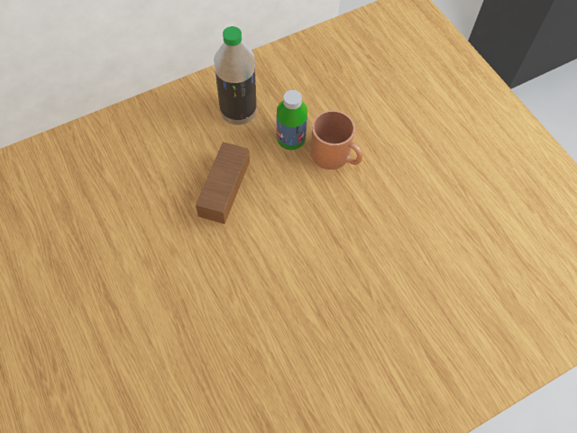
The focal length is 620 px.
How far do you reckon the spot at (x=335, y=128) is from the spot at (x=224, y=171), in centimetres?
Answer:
21.6
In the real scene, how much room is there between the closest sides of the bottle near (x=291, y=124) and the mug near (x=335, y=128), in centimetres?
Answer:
1.4
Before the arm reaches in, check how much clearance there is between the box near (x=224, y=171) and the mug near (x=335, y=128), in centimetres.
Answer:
10.9
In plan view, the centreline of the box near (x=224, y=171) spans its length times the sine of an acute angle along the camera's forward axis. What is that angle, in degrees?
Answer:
73
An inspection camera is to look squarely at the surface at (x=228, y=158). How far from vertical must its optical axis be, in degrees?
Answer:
0
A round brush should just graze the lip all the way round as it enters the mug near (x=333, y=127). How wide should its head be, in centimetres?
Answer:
6.6
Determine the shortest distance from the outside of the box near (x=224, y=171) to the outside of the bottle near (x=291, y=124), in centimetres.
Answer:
6.4
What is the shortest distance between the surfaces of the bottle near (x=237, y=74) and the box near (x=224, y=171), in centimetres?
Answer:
6.8
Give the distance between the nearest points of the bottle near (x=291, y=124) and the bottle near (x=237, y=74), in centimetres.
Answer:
5.5
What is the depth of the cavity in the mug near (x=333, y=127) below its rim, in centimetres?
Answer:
7.1
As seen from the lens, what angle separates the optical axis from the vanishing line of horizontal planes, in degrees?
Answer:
62
